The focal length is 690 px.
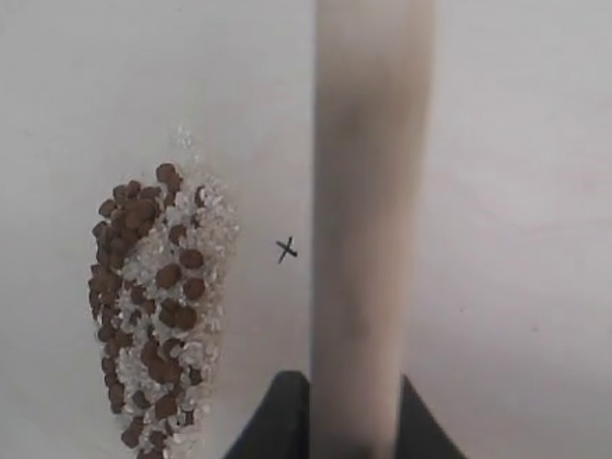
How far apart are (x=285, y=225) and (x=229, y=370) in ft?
0.188

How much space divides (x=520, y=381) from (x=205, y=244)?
0.418 feet

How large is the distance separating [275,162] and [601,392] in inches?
4.87

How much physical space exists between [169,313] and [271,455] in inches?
6.70

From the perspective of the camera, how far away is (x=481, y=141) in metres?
0.171

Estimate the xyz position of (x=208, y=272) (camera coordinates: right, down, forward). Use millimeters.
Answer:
(-35, 15, 247)

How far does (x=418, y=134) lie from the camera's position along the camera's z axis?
183 mm

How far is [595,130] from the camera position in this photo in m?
0.151

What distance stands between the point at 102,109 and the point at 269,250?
0.426 ft

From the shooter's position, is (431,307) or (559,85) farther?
(431,307)

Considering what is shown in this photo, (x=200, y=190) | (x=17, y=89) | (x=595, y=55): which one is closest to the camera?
(x=595, y=55)

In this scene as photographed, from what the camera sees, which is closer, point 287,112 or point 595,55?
point 595,55

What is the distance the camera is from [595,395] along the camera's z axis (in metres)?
0.149

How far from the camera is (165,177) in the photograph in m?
0.270

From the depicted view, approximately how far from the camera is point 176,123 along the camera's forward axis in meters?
0.270

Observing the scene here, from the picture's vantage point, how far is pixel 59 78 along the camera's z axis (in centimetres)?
34.5

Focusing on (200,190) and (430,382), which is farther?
(200,190)

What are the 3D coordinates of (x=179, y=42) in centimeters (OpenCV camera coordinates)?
(-4.9, -7.2, 27.0)

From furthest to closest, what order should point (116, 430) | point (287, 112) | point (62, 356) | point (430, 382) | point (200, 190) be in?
point (62, 356) → point (116, 430) → point (200, 190) → point (287, 112) → point (430, 382)

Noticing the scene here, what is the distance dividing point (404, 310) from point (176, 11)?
15.7cm

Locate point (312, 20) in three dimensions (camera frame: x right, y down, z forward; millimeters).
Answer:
(2, -66, 218)

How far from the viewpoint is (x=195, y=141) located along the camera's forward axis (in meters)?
0.260

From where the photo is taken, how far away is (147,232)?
10.64 inches
